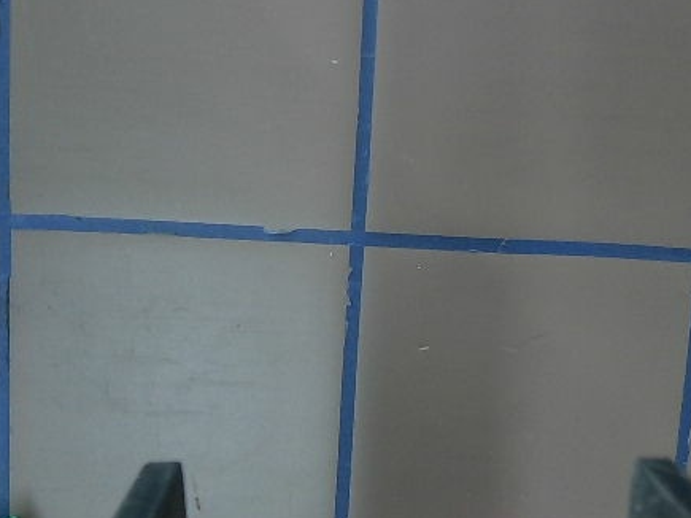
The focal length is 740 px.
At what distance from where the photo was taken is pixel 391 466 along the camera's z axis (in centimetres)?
51.4

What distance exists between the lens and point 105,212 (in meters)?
0.50

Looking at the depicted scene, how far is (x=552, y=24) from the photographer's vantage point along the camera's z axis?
495 millimetres

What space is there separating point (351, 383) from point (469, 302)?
98 millimetres

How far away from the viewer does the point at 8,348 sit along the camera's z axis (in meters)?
0.51

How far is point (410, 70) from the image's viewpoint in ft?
1.63

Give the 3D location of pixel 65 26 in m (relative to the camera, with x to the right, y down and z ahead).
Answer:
(-0.182, -0.151, 0.492)

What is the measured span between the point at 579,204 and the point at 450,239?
0.295 ft

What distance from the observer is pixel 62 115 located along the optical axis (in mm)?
496

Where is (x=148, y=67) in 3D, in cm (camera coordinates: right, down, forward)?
(-12.9, -12.5, 49.5)

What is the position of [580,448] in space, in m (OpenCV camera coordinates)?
(0.165, 0.133, 0.515)

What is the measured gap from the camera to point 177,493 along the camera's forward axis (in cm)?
13.5

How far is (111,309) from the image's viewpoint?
19.90 inches

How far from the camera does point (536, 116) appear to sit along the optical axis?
499 millimetres

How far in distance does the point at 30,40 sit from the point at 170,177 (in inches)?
4.91

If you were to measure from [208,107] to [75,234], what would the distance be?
0.12 meters

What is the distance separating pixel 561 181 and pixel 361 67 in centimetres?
15.4

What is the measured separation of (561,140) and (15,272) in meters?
0.38
